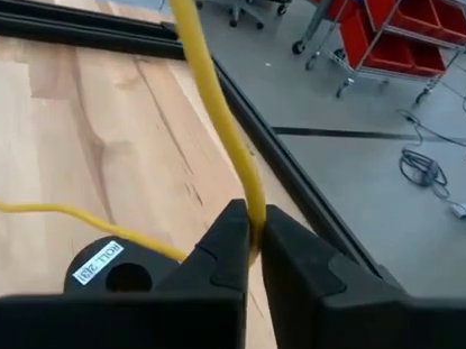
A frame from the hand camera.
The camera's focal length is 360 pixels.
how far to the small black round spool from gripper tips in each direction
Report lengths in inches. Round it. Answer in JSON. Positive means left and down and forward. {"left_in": 3, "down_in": 3, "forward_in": 3}
